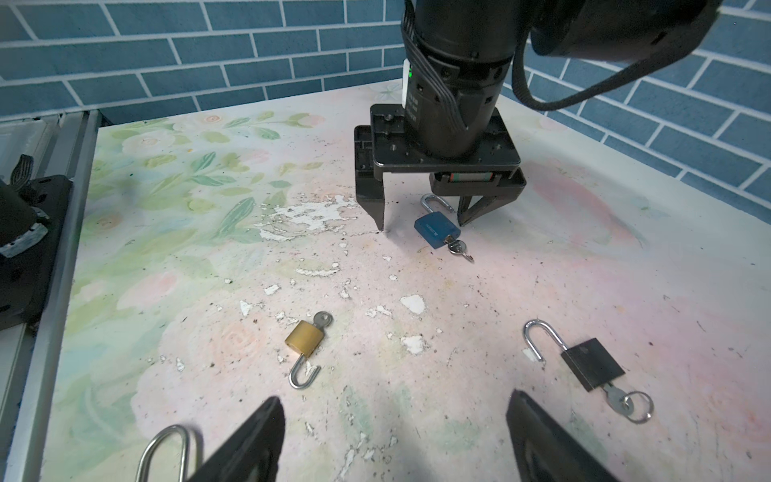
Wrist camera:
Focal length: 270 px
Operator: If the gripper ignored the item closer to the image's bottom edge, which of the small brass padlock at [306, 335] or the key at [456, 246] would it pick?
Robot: the key
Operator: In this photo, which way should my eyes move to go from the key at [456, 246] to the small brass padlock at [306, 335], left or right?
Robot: left
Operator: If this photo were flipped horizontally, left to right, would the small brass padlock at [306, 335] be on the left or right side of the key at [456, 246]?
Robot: right
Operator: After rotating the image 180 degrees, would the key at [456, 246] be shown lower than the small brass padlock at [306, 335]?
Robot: yes
